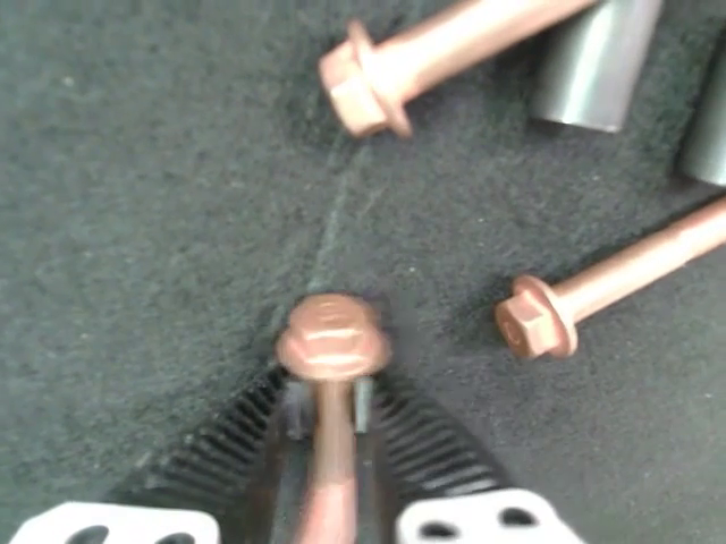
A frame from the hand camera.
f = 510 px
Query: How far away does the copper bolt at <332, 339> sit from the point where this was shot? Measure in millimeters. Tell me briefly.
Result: Around 104 millimetres.
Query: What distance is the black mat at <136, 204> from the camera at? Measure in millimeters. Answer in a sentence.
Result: It's 97 millimetres away.
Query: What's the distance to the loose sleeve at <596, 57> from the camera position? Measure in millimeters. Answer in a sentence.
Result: I'd say 93 millimetres.
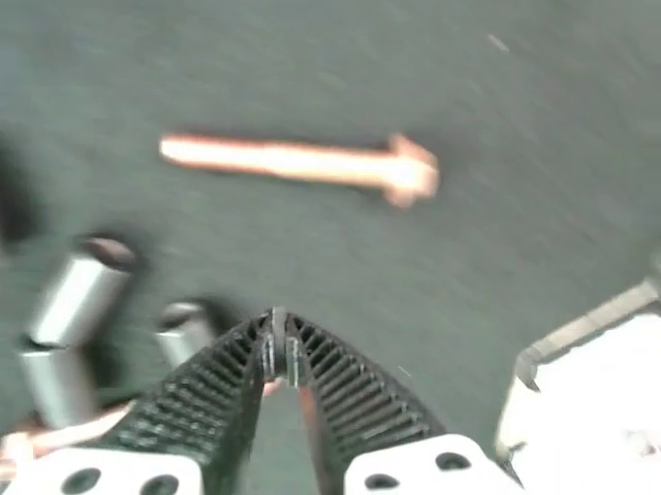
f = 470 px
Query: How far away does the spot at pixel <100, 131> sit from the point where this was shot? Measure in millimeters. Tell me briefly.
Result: Around 134 millimetres.
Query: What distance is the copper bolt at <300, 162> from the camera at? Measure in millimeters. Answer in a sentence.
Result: It's 146 millimetres away.
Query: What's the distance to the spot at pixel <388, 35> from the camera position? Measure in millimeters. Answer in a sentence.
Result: I'd say 132 millimetres.
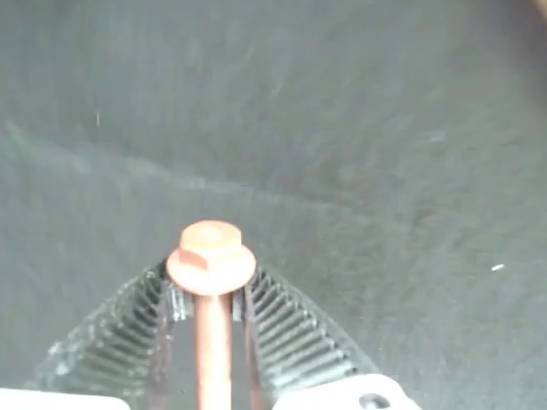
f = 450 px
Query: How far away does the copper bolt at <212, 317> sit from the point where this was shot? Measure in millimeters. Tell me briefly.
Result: Around 119 millimetres.
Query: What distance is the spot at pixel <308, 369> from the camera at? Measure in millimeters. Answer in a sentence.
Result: It's 87 millimetres away.
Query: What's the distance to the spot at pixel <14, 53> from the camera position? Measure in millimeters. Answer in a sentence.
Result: I'd say 182 millimetres.
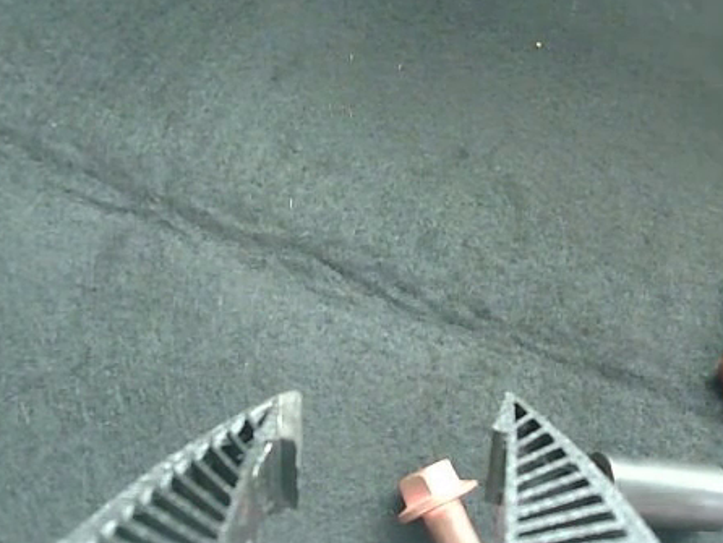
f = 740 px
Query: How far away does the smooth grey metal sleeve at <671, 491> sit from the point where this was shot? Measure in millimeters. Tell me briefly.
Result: Around 181 millimetres.
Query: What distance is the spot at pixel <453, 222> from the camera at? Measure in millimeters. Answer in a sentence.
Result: It's 230 millimetres away.
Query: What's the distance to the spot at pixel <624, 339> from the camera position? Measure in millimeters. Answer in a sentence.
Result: I'd say 223 millimetres.
